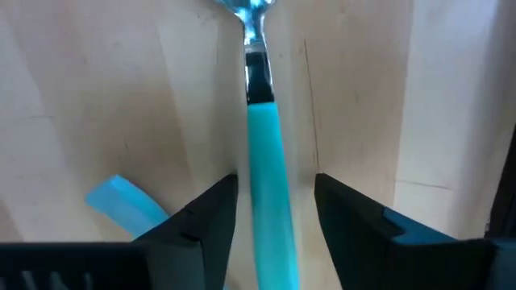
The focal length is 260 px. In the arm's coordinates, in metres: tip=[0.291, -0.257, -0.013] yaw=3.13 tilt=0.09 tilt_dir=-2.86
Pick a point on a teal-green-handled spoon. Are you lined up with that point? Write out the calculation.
Teal-green-handled spoon: pixel (262, 153)
Spot straight below the gripper: (283, 188)
Error right in the image ≈ -0.010 m
Error up in the image ≈ 0.022 m
Image right, in the arm's axes = (cos(yaw), sin(yaw)) = (cos(3.13), sin(3.13)) = (-1.000, 0.012)
Image up, in the arm's axes = (-sin(yaw), cos(yaw)) = (-0.012, -1.000)
Move = error right × image right + error up × image up = -0.010 × (-1.000, 0.012) + 0.022 × (-0.012, -1.000) = (0.010, -0.022) m
Goal = tip + move = (0.291, -0.257) + (0.010, -0.022) = (0.301, -0.279) m
Length of the move = √(0.010² + (-0.022)²) = 0.024 m
Lined up (within 0.02 m)? 0.024 ≥ 0.02, so no
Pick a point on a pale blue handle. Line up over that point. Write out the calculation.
Pale blue handle: pixel (121, 200)
Spot straight below the gripper: (283, 188)
Error right in the image ≈ -0.059 m
Error up in the image ≈ 0.004 m
Image right, in the arm's axes = (cos(yaw), sin(yaw)) = (cos(3.13), sin(3.13)) = (-1.000, 0.012)
Image up, in the arm's axes = (-sin(yaw), cos(yaw)) = (-0.012, -1.000)
Move = error right × image right + error up × image up = -0.059 × (-1.000, 0.012) + 0.004 × (-0.012, -1.000) = (0.059, -0.005) m
Goal = tip + move = (0.291, -0.257) + (0.059, -0.005) = (0.350, -0.262) m
Length of the move = √(0.059² + (-0.005)²) = 0.059 m
Lined up before moving (within 0.02 m)? 0.059 ≥ 0.02, so no
